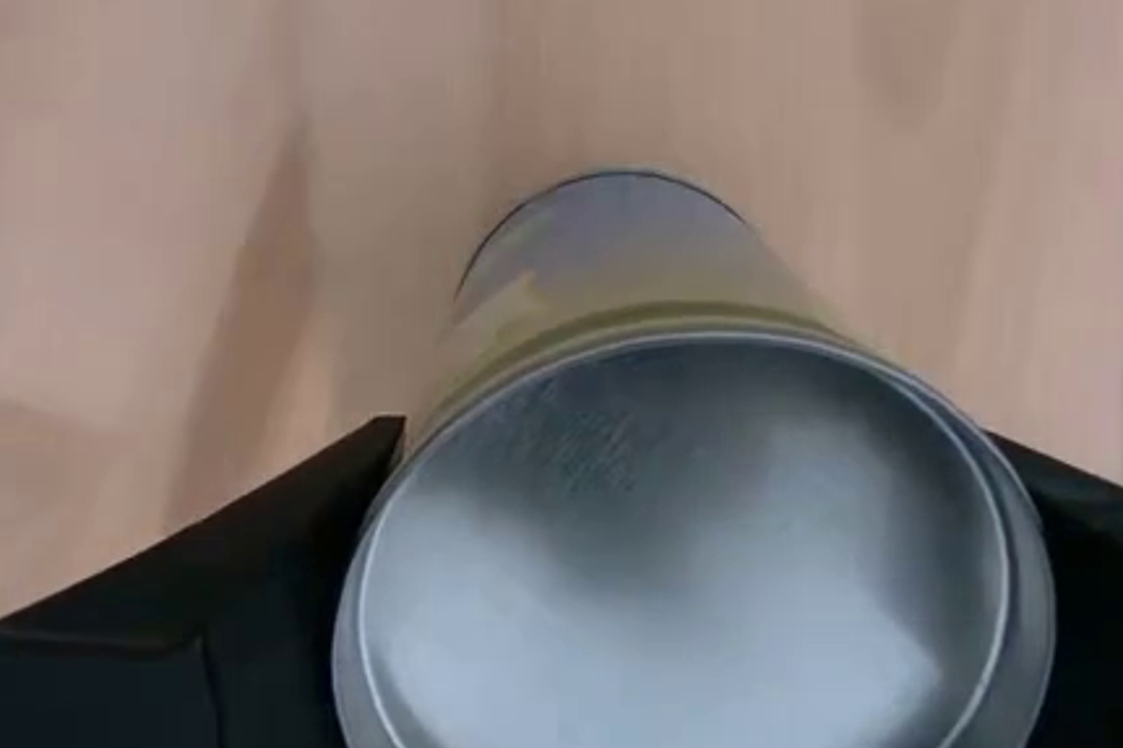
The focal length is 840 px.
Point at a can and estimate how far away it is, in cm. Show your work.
Pixel: (699, 561)
Edges: (396, 469), (1005, 466)
Apparent size = √((1005 − 396)² + (469 − 466)²) = 609 px
Actual size ≈ 6.2 cm
Depth = focal length × actual size ÷ apparent size = 840 × 6.2 ÷ 609 = 8.6 cm
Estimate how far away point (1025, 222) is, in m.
0.206
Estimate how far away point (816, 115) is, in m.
0.187
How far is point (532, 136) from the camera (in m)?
0.172
